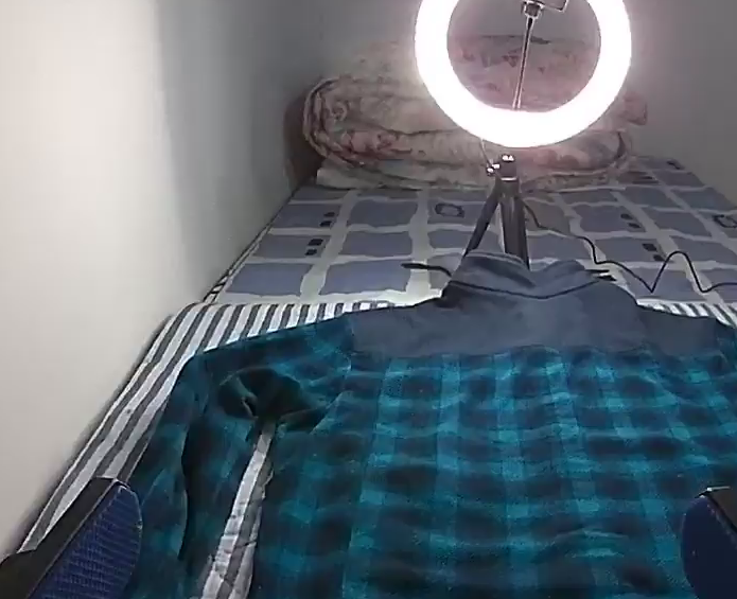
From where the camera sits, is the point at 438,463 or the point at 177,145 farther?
the point at 177,145

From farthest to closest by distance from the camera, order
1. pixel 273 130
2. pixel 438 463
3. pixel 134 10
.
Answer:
pixel 273 130, pixel 134 10, pixel 438 463

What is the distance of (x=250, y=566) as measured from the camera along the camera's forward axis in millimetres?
444

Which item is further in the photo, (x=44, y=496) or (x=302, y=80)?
(x=302, y=80)

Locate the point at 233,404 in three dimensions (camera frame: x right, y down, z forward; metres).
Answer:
(-0.131, 0.101, 0.616)

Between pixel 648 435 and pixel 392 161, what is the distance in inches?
38.02

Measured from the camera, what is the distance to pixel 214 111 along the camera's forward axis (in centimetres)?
101.2

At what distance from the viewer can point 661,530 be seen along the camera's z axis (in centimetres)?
44.6

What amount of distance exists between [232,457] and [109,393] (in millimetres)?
218

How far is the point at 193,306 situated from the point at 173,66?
1.122ft

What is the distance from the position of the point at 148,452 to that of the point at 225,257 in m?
0.555

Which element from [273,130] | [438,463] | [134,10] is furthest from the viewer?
[273,130]

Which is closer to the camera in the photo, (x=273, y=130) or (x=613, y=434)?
(x=613, y=434)

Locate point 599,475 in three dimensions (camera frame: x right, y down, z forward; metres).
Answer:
(0.195, 0.150, 0.514)

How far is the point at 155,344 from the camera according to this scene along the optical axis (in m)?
0.775

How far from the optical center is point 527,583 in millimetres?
409

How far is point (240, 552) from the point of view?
0.458 metres

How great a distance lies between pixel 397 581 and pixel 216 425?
0.245 metres

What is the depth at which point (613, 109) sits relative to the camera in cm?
131.3

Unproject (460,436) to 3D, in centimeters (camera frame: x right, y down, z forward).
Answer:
(8.3, 12.4, 57.9)

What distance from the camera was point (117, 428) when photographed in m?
0.613

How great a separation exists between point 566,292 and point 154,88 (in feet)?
1.965

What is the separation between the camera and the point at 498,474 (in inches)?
20.74
